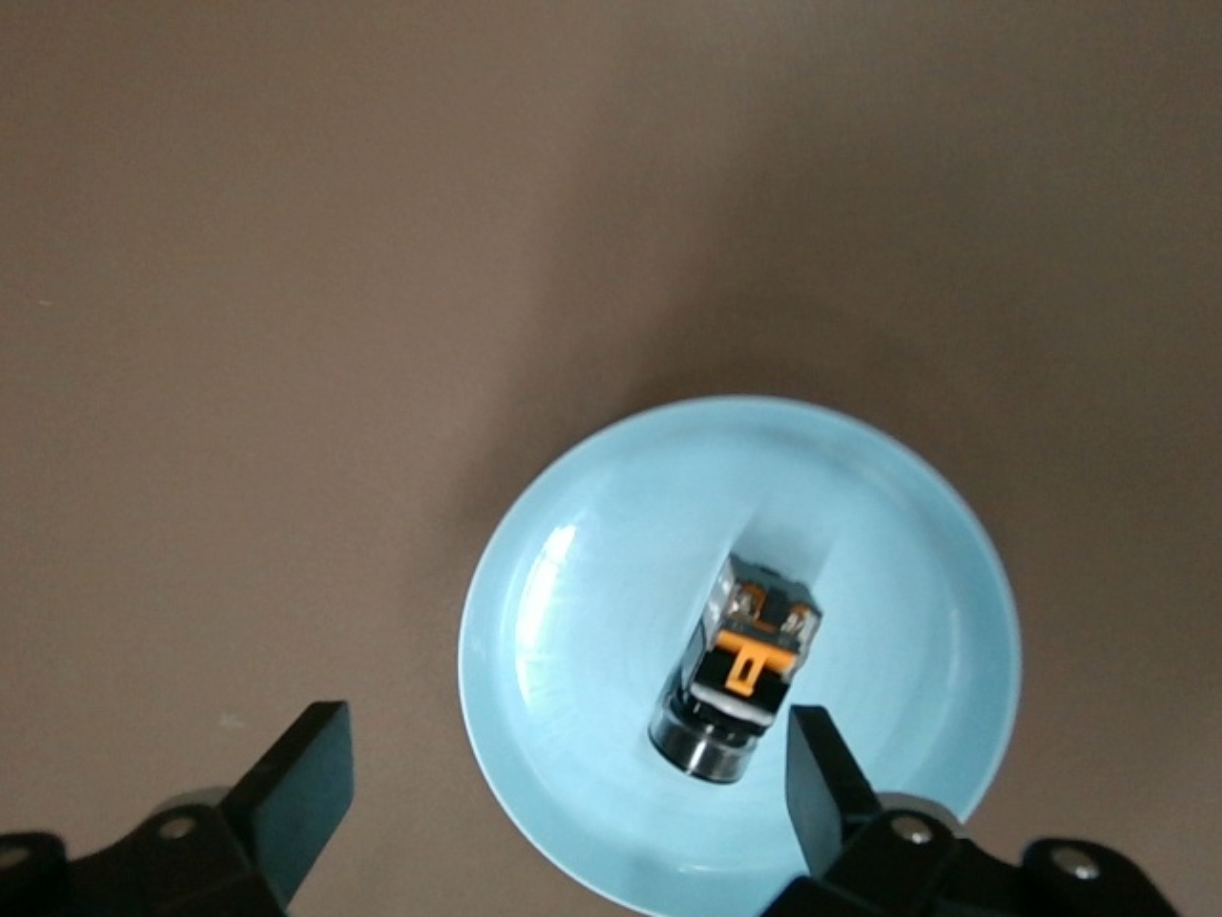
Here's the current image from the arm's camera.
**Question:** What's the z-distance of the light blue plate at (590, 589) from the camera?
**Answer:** 25.8 centimeters

